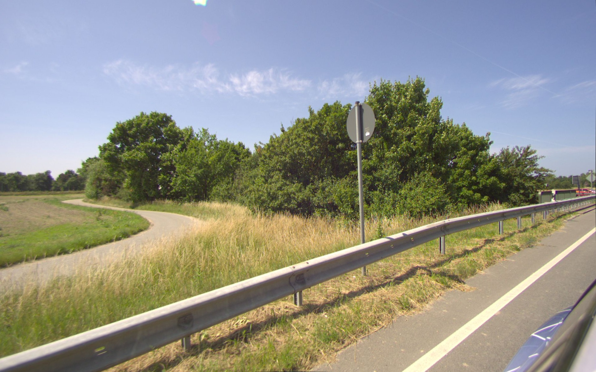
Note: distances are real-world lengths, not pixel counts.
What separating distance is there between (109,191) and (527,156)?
53453mm

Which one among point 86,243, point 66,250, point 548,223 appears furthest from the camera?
point 86,243

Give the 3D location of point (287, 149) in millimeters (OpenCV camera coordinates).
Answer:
(-376, -1856, 18276)

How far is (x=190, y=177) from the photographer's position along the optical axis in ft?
105

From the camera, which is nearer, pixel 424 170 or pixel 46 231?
pixel 424 170

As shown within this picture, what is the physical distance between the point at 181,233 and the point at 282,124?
15260 mm

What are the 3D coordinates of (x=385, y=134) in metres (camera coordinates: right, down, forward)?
(5.32, -2.67, 17.89)

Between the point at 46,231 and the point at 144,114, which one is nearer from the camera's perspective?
the point at 46,231

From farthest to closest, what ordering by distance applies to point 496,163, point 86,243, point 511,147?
1. point 511,147
2. point 496,163
3. point 86,243

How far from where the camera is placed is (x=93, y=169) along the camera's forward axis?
49007 mm

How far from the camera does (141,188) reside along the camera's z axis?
37.9 metres

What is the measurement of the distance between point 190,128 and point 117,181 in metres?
17.7

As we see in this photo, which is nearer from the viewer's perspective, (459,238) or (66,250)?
(459,238)

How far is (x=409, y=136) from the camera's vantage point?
60.7ft

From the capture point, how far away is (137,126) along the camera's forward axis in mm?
36849

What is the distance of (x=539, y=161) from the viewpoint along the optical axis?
28.6 metres

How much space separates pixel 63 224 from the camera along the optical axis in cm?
2124

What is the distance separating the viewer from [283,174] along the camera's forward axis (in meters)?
20.7

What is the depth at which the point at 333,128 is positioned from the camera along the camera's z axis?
58.7ft

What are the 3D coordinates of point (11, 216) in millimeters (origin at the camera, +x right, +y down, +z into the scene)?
(-24771, 2897, 27047)

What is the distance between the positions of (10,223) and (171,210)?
37.9 feet

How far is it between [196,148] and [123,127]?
9799mm

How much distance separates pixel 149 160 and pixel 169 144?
3175mm
